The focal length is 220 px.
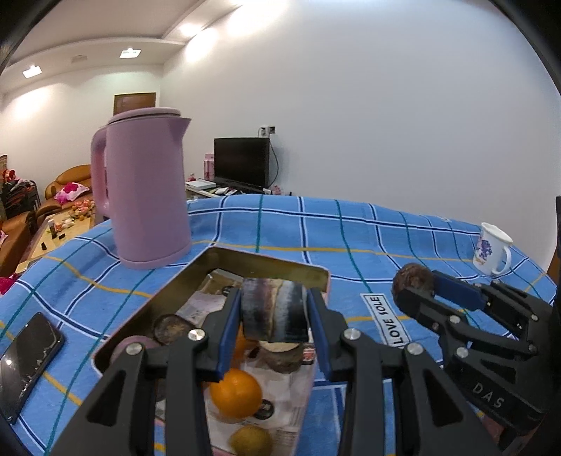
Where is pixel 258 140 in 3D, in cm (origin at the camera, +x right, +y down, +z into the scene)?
(-13.2, -84.7, 167.7)

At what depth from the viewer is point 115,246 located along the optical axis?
307 mm

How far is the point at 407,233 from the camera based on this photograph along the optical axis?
0.390m

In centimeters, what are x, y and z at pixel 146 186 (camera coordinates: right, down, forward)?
(-17.1, -7.1, 24.2)

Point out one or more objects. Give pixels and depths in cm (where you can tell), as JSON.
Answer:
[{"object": "yellowish fruit", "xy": [251, 440]}, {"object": "pink kettle", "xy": [147, 189], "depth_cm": 24.5}, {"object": "white mug", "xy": [493, 249]}, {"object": "grey cut chunk", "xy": [274, 310], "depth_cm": 10.4}, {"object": "tin tray", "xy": [266, 268], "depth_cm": 25.1}]

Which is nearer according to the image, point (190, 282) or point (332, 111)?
point (190, 282)

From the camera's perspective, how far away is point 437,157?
96.6 cm

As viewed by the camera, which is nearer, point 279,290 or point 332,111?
point 279,290

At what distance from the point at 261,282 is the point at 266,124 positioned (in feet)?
6.399

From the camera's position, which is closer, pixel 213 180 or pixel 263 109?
pixel 263 109

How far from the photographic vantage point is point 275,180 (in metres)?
1.870

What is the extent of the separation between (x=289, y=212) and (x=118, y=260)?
321mm

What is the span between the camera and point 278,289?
0.111m

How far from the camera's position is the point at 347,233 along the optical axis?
1.274 feet

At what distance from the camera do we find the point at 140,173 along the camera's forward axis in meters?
0.230

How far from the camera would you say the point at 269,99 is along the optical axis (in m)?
1.639

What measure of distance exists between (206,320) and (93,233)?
14.90 inches

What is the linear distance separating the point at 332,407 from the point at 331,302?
0.132 m
